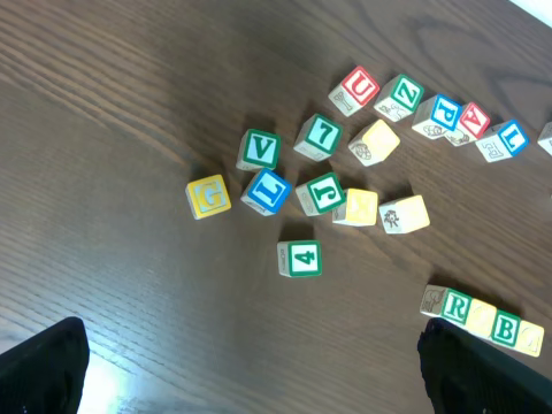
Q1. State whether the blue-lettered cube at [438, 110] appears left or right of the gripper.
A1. Right.

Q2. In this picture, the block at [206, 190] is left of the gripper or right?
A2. Left.

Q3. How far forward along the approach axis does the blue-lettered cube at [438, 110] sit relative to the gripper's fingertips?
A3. About 30.2 cm.

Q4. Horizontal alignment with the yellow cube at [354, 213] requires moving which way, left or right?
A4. Right.

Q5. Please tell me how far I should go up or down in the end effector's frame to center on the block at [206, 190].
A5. Down: 5.1 cm.

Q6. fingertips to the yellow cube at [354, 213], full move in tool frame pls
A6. Right: 9.4 cm / down: 8.2 cm / forward: 23.1 cm.

